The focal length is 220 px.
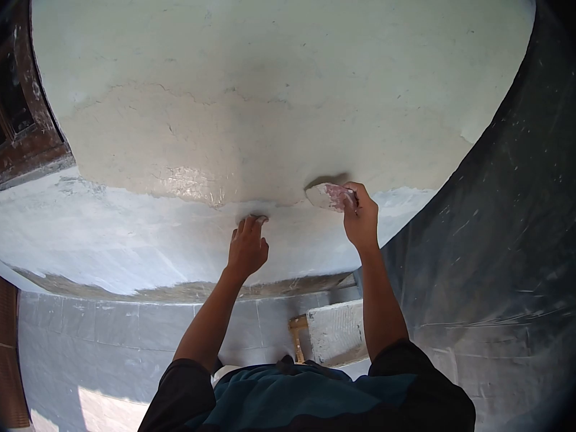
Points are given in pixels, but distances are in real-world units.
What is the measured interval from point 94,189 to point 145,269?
0.465 meters

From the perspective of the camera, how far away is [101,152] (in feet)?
0.860

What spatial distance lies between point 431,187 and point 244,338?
48.37 inches

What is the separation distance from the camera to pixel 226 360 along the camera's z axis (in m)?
1.045

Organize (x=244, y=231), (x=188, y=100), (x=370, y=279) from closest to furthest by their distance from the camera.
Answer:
(x=188, y=100) → (x=370, y=279) → (x=244, y=231)

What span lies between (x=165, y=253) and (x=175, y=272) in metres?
0.188

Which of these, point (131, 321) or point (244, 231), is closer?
point (244, 231)

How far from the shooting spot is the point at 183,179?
1.209 ft

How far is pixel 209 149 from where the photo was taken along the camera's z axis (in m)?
0.332

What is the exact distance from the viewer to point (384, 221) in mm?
660

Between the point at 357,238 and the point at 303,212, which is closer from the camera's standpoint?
the point at 357,238

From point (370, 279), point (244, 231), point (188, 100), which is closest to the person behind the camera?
point (188, 100)

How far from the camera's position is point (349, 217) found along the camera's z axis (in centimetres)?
39.7

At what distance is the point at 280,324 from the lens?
125.1 centimetres

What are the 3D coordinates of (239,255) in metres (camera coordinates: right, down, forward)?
(-0.104, 0.085, 0.459)

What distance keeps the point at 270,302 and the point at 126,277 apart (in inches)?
34.58

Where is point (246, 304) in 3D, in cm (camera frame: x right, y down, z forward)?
(-25.4, 55.3, 128.6)

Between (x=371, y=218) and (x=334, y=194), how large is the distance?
8.9cm

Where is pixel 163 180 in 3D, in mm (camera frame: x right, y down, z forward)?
(-231, -67, 360)

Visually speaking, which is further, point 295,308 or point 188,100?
point 295,308

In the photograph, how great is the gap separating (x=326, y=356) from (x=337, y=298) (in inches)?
25.94

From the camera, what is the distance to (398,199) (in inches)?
22.02

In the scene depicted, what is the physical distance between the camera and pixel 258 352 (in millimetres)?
1114
